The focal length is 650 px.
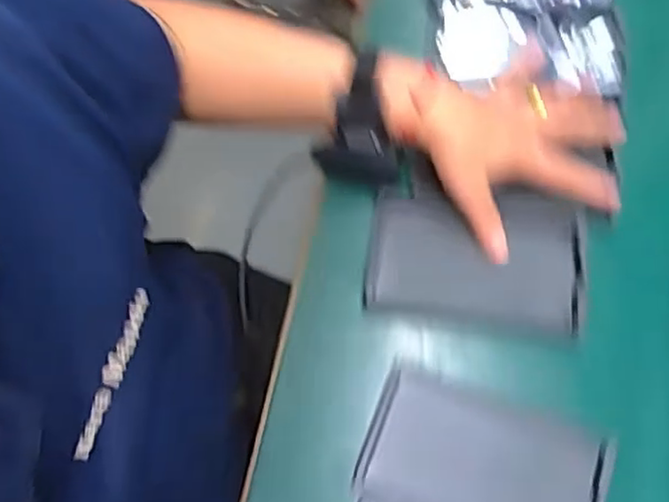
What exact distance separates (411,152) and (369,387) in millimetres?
179

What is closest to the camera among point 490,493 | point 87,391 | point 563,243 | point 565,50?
point 87,391

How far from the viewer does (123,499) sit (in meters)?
0.304

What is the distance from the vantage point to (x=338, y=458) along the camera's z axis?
0.459 metres

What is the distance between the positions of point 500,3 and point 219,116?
0.267m

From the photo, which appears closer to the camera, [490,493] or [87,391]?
[87,391]

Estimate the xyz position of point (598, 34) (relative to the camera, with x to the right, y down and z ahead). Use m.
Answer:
(0.223, -0.183, 0.548)

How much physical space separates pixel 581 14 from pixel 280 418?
0.416 metres

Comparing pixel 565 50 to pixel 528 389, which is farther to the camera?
pixel 565 50

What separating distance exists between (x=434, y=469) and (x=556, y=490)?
83 mm

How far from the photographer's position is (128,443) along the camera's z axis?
0.304 metres

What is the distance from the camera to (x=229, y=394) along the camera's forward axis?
50.7 cm

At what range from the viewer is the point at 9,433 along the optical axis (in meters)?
0.221

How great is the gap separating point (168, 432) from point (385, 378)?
0.576 feet

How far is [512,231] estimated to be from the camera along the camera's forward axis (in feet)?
1.635

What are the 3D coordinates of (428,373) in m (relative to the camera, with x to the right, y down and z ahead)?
(0.068, 0.089, 0.471)

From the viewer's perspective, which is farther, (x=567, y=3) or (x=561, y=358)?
(x=567, y=3)

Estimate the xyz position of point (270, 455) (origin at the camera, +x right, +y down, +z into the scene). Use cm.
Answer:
(-4.5, 14.6, 46.6)

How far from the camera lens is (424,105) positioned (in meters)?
0.445

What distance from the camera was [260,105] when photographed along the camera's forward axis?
18.55 inches

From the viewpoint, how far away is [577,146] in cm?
49.3

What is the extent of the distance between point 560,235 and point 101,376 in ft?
1.159

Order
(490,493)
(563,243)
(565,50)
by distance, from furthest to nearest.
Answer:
1. (565,50)
2. (563,243)
3. (490,493)
